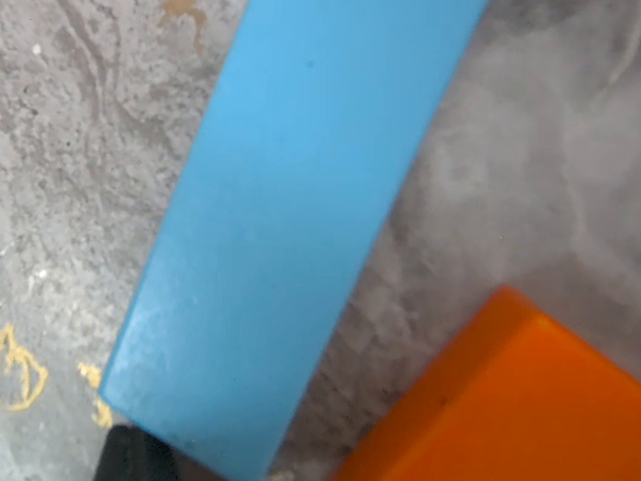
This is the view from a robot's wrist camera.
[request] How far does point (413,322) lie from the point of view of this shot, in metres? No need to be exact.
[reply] 0.09
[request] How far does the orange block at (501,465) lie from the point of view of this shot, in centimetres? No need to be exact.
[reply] 9
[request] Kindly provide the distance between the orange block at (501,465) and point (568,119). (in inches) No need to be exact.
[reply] 2
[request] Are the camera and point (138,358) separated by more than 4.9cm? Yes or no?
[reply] yes
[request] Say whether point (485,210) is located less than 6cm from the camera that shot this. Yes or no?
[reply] no
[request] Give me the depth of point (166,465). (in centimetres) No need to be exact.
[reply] 8
